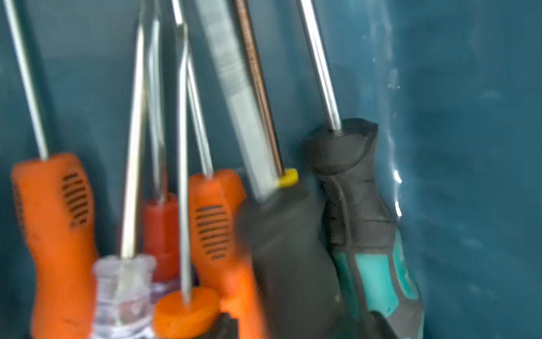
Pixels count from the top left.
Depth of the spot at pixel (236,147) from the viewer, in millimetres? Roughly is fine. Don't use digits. one hundred seventeen millimetres
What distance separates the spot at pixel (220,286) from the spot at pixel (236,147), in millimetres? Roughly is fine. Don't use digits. forty-one millimetres
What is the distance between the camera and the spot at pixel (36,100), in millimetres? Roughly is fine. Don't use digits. one hundred one millimetres
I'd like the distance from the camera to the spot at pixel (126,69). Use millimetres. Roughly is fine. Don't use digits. one hundred six millimetres
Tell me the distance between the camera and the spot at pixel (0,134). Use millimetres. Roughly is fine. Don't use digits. one hundred three millimetres
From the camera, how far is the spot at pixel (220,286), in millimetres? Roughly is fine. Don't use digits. one hundred one millimetres
